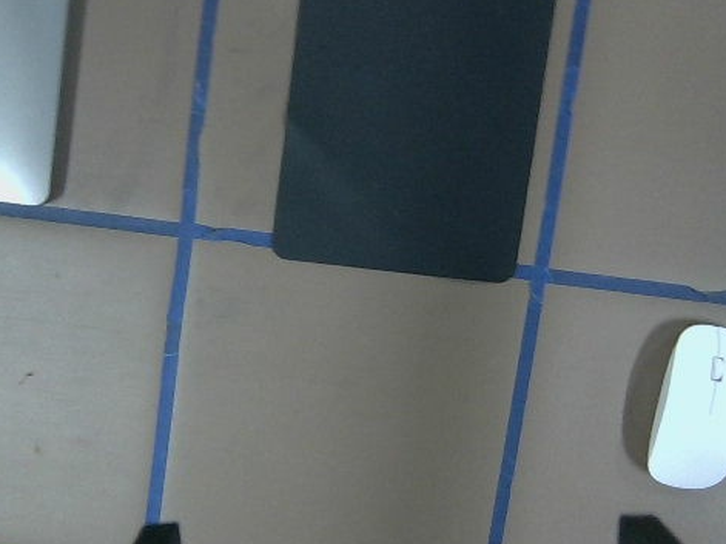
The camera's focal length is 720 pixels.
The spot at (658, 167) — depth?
Approximately 481 mm.
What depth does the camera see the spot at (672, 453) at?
Looks like 483 mm.
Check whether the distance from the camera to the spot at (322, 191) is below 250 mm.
no
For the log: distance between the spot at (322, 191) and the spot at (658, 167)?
Roughly 223 mm in a straight line.
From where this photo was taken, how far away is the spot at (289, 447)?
490 mm, roughly.
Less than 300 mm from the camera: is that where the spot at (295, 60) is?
no
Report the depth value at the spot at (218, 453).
That's 488 mm.
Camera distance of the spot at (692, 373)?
477 mm, roughly.
